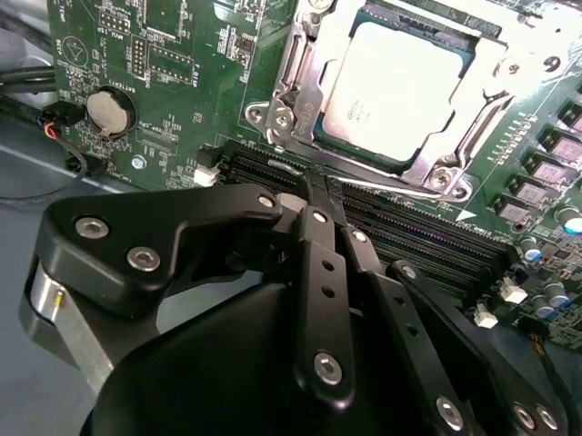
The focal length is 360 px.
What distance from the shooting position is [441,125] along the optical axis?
135 mm

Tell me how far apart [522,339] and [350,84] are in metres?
0.16

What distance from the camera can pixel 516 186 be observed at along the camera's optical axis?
0.14 m

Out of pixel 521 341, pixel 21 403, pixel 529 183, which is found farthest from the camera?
pixel 521 341

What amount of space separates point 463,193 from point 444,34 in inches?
2.64

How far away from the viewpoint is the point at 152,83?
0.16 metres

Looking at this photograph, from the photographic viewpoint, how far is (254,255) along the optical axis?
11.1 cm

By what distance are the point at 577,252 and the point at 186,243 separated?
170 mm

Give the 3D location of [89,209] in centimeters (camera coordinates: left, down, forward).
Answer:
(4.2, -0.1, 7.6)

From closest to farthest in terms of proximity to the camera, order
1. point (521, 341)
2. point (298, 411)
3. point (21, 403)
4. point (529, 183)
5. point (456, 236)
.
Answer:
1. point (298, 411)
2. point (21, 403)
3. point (529, 183)
4. point (456, 236)
5. point (521, 341)

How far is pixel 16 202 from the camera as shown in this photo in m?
0.16

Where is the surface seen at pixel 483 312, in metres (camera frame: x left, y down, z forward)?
(-0.092, 0.046, 0.171)

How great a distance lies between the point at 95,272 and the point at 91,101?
127mm

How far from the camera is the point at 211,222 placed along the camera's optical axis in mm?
93

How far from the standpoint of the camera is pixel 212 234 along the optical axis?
0.315 feet

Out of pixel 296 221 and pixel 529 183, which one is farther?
pixel 529 183

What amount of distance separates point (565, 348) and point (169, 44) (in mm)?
248

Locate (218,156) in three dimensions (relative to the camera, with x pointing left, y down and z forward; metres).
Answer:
(0.031, -0.026, 0.156)

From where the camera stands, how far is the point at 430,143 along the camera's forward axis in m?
0.14

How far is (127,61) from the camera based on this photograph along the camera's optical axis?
0.15 m

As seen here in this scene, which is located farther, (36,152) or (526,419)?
(36,152)

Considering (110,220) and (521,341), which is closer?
(110,220)

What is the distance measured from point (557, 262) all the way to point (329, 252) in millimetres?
130
